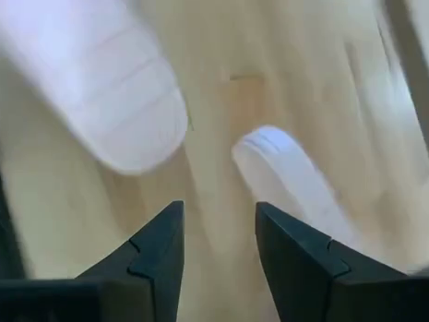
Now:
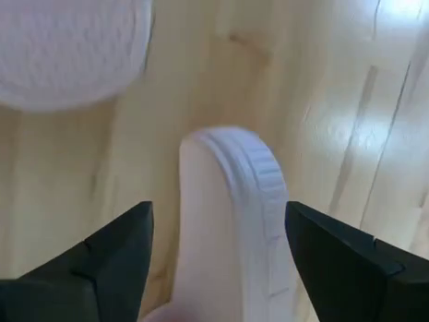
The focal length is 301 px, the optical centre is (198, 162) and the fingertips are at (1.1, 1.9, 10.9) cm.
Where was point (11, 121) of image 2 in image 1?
[135, 185]
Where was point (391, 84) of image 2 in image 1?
[372, 49]
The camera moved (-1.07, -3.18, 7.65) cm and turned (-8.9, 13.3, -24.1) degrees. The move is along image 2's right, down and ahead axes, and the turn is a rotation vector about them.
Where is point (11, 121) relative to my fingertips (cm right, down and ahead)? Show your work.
Same point in image 1: (135, 185)
Lens distortion: small
Without the rotation = (135, 185) rotated by (8.9, -13.3, 24.1) degrees = (64, 94)
Parallax in x = 64 - 11 = 53 px
Pixels from centre = 64 - 198 = -134 px
Depth = (focal length · move right - pixels from centre · move ahead) / parallax = (301 · (-1.07) - (-134) · 7.65) / 53 = (-322.07 - (-1025.1)) / 53 = 703.03 / 53 = 13.3 cm
Right of the camera = (x - centre x) · depth / focal length = (11 - 198) · 13.3 / 301 = -8.3 cm
Down from the camera = (y - centre y) · depth / focal length = (121 - 162) · 13.3 / 301 = -1.8 cm
Offset = (right, down, depth) - fingertips = (-8.3, -1.8, 13.3) - (1.1, 1.9, 10.9) = (-9.4, -3.7, 2.4) cm
Would closing now pinch that exact spot? no
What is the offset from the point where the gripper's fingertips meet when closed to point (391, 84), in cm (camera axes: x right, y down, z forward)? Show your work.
Same point in image 1: (372, 49)
Lens distortion: small
Without the rotation = (372, 49) rotated by (8.9, -13.3, 24.1) degrees = (333, 74)
Parallax in x = 333 - 391 = -58 px
Pixels from centre = 333 - 198 = 135 px
Depth = (focal length · move right - pixels from centre · move ahead) / parallax = (301 · (-1.07) - 135 · 7.65) / (-58) = (-322.07 - 1032.75) / (-58) = -1354.82 / (-58) = 23.4 cm
Right of the camera ≈ 15.2 cm
Down from the camera ≈ -6.1 cm
Offset = (right, down, depth) - fingertips = (15.2, -6.1, 23.4) - (1.1, 1.9, 10.9) = (14.1, -8.0, 12.5) cm
Would closing now pinch that exact spot? no
